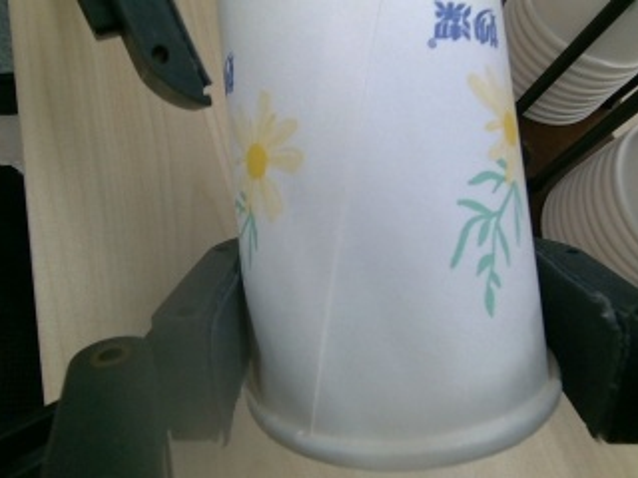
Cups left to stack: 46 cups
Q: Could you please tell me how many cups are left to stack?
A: There are 46 cups left to stack.
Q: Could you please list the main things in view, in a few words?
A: Floral paper cup, black gripper, stacked white cups, wooden surface
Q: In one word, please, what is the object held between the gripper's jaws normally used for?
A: Drinking
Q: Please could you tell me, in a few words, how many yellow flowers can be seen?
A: Two yellow flowers
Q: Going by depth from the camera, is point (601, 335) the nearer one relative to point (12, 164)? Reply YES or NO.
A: YES
